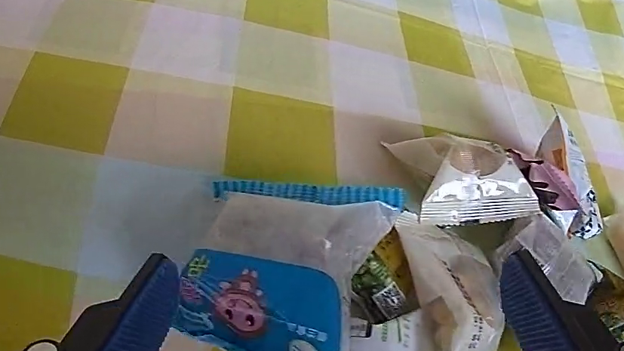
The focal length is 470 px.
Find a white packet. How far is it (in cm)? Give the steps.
Pixel: (474, 177)
Edge pixels: (456, 137), (468, 222)
Size in pixels = √((468 - 456)² + (222 - 137)²) = 86 px
True size ≈ 4.2 cm
Depth = focal length · true size / size in pixels = 470 · 4.2 / 86 = 23.0 cm
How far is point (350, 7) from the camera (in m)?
0.33
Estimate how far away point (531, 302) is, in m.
0.09
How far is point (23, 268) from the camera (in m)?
0.15
